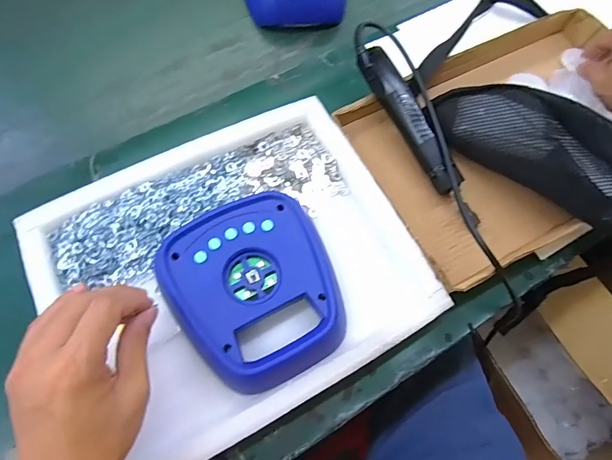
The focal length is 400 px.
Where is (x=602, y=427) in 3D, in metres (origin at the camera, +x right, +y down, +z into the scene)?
(0.653, 0.434, 0.884)

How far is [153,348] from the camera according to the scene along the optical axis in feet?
1.281

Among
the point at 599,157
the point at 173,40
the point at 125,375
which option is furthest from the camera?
the point at 173,40

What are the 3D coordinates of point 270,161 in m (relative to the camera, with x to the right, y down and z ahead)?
(-0.041, -0.079, 0.465)

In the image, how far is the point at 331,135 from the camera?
469 mm

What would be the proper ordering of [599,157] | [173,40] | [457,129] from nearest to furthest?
[599,157]
[457,129]
[173,40]

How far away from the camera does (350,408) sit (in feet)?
1.292

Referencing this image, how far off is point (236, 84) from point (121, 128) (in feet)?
0.522

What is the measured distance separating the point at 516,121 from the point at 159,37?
1.638 feet

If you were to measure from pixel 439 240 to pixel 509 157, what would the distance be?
134 mm

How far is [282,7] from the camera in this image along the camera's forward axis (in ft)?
1.862

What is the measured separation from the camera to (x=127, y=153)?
1.581 ft

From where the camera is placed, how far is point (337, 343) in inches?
15.24

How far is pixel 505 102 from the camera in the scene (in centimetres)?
47.0

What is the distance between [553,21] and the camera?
58.2cm

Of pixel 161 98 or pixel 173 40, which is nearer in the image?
pixel 161 98

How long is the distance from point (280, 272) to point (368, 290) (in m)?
0.097

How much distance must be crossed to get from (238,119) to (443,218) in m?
0.280

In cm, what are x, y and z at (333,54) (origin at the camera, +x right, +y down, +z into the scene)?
(3.9, -24.6, 56.2)

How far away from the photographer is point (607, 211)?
42.8cm

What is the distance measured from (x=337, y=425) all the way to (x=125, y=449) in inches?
7.55

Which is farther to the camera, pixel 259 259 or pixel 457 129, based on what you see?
pixel 457 129

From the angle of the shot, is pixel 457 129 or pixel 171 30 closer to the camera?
pixel 457 129
